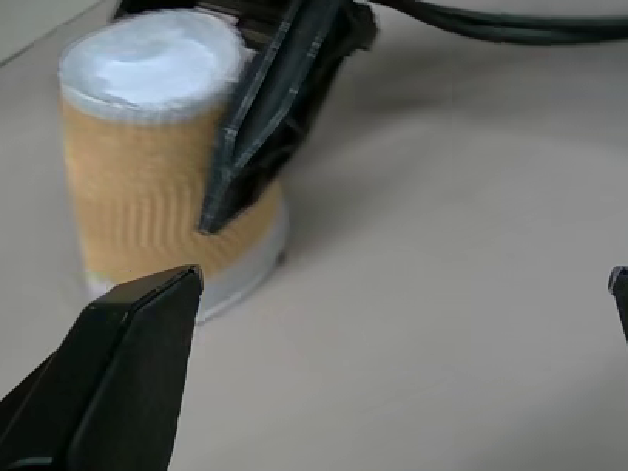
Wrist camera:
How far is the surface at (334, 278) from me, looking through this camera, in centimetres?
approximately 22.2 centimetres
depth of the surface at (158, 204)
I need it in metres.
approximately 0.189 metres
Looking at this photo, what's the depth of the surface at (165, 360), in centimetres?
approximately 8.4 centimetres
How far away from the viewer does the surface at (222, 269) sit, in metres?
approximately 0.210 metres
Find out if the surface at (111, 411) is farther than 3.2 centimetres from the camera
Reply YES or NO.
YES
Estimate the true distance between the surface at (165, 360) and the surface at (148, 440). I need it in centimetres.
approximately 1.1 centimetres
